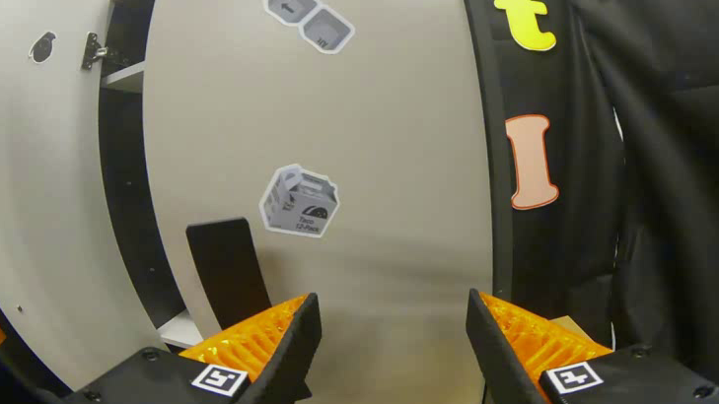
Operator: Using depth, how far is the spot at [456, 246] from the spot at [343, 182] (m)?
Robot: I'd say 0.106 metres.
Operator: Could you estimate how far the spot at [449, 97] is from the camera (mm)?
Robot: It's roughly 214 millimetres from the lens.
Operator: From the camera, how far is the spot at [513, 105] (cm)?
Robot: The spot at [513, 105] sits about 76.6 centimetres away.
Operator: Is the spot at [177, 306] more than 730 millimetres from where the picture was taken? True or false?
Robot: false
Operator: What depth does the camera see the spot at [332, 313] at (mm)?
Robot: Depth: 245 millimetres.
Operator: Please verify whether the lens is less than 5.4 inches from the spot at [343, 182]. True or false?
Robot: false
